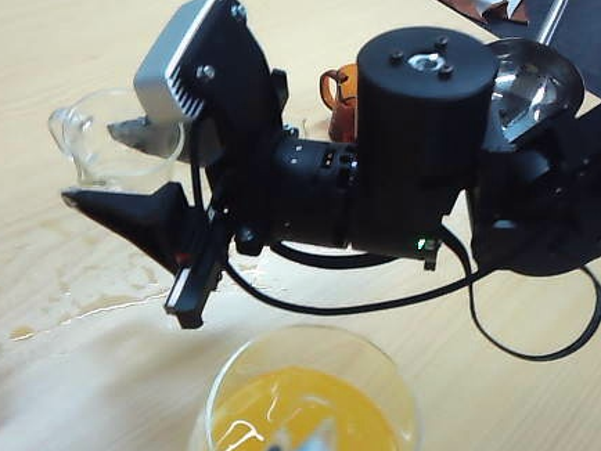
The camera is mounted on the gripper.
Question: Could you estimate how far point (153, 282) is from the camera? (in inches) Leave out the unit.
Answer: 18.0

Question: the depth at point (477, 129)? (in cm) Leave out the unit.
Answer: 26.5

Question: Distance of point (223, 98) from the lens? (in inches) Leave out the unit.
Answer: 11.2

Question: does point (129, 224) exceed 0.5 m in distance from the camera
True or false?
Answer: False

